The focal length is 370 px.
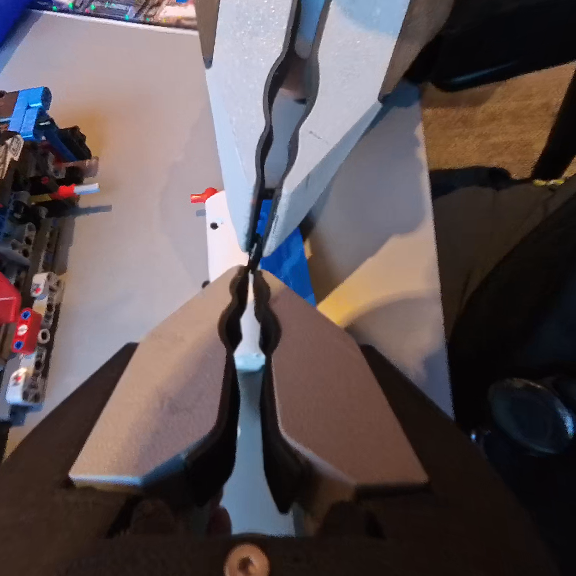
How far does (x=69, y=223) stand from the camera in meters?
0.226

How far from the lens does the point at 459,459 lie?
0.070 m

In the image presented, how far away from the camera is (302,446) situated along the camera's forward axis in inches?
2.71

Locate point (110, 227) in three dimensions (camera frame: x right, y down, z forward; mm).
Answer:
(-111, -37, 222)

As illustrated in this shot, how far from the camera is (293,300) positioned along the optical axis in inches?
4.44

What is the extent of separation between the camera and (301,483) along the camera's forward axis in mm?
69

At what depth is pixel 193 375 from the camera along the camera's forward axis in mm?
83

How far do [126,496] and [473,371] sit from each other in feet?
0.660

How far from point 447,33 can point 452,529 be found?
258 millimetres

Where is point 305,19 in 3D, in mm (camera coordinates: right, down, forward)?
(6, -107, 158)

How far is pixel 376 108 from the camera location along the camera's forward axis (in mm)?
134

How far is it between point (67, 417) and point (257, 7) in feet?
0.452

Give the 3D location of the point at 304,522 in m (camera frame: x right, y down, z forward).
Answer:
(0.006, 0.099, 0.152)

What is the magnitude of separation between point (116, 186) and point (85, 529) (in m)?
0.224

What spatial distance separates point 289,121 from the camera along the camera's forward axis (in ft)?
0.800

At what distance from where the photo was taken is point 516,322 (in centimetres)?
19.9
